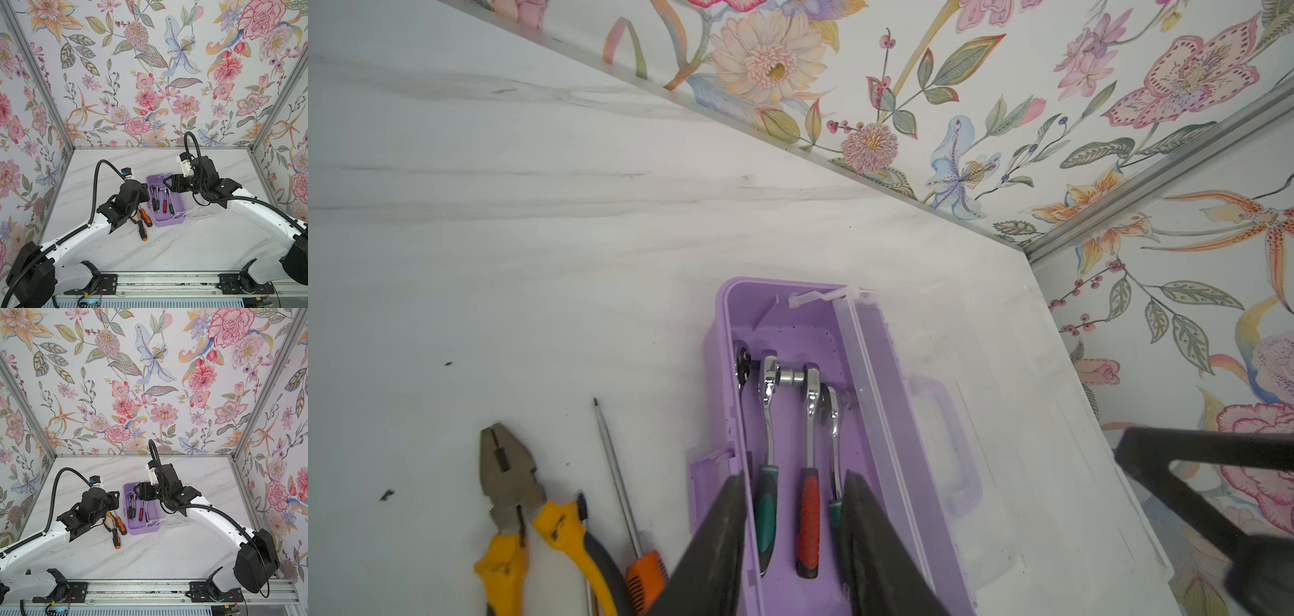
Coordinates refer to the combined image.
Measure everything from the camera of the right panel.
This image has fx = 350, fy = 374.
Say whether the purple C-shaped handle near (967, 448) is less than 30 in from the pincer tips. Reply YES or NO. YES
